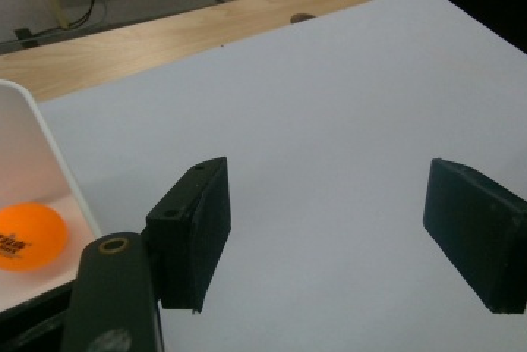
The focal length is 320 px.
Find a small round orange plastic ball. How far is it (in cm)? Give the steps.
Position in the image: (21, 236)
Endpoints: (27, 203), (27, 270)
Size in pixels = 270 - 203 = 67 px
True size ≈ 4.2 cm
Depth = focal length * true size / size in pixels = 320 * 4.2 / 67 = 20.1 cm
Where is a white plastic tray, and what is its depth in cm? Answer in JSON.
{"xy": [30, 138], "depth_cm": 19.1}
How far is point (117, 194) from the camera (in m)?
0.247
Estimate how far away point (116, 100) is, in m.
0.297
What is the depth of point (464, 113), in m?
0.374
